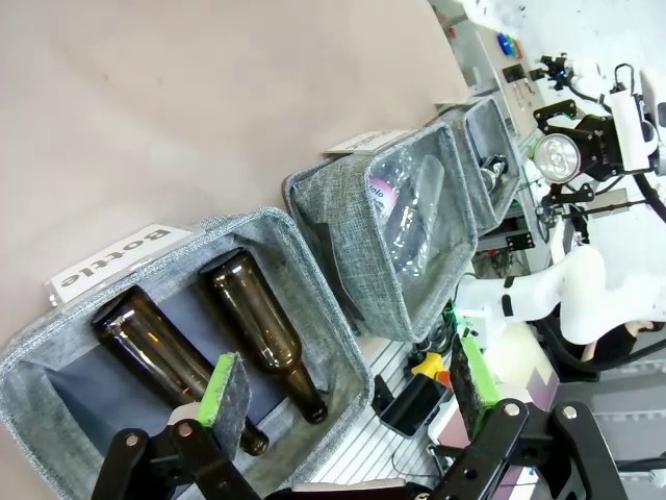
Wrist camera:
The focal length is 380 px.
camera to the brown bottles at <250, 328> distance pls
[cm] 33.3 cm
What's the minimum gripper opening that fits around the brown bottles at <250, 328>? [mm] 47 mm
